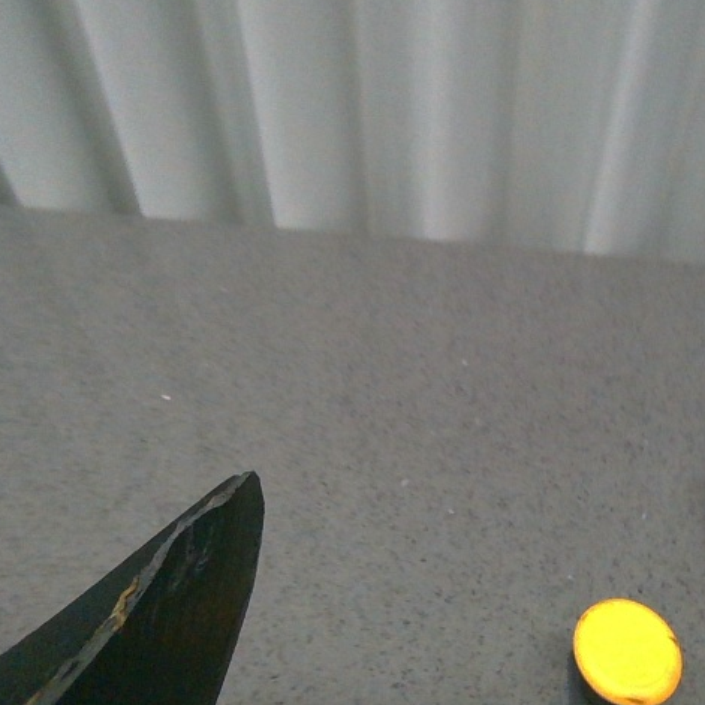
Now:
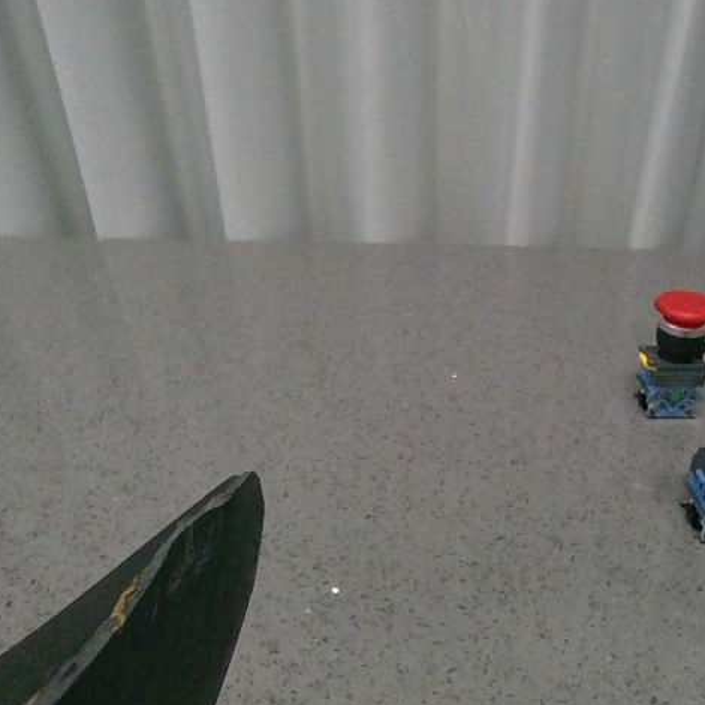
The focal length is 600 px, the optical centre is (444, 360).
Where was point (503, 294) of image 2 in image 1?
[574, 333]
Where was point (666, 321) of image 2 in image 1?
out of view
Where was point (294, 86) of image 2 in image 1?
[351, 60]
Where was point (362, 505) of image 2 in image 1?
[390, 667]
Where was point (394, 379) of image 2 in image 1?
[440, 465]
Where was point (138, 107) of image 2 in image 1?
[181, 78]
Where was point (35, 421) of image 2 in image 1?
[60, 496]
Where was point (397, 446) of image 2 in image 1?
[435, 576]
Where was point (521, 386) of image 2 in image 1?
[583, 491]
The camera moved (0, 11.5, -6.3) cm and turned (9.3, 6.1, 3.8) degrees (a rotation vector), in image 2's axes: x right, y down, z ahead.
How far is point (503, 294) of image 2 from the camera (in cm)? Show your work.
Same point in image 1: (574, 333)
Lens distortion: small
Corrected for the turn = (574, 333) rotated by (-9.3, -6.1, -3.8) degrees = (510, 424)
Parallax in y = 424 - 294 = 130 px
Pixels from centre = 424 - 360 = 64 px
Depth = (focal length * move down - pixels from centre * move ahead) / parallax = (600 * 11.5 - 64 * (-6.3)) / 130 = (6900 - (-403.2)) / 130 = 7303.2 / 130 = 56.2 cm
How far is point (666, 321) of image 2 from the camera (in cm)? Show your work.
Same point in image 1: out of view, so can't triangulate
Estimated depth ≈ 36.2 cm
